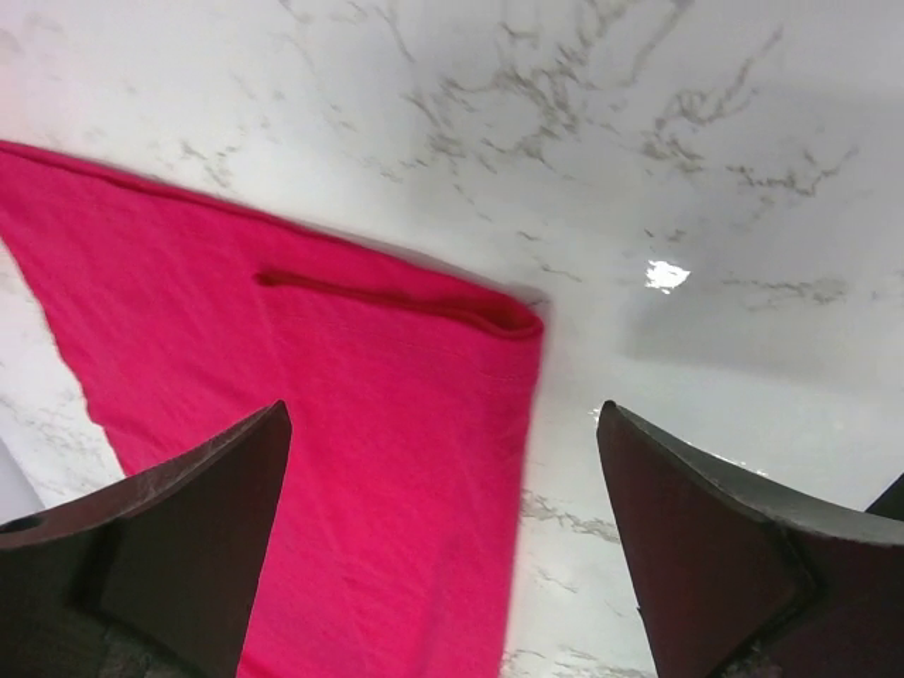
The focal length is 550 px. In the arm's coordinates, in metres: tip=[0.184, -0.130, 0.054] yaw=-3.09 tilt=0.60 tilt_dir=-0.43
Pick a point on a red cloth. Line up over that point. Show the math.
Red cloth: pixel (195, 310)
Spot straight below the gripper: (498, 353)
Error right in the picture ≈ -0.163 m
Error up in the picture ≈ -0.037 m, after correcting for the viewing angle (in raw pixels, the point is above the landing spot)
Picture right, in the arm's axes = (cos(yaw), sin(yaw)) = (cos(-3.09), sin(-3.09)) = (-0.999, -0.052)
Picture up, in the arm's axes = (-sin(yaw), cos(yaw)) = (0.052, -0.999)
Move = error right · picture right + error up · picture up = -0.163 · (-0.999, -0.052) + (-0.037) · (0.052, -0.999) = (0.161, 0.045) m
New position = tip + move = (0.184, -0.130) + (0.161, 0.045) = (0.345, -0.085) m
Distance to move = √(0.161² + 0.045²) = 0.167 m
Already lined up (within 0.02 m)? 0.167 ≥ 0.02, so no
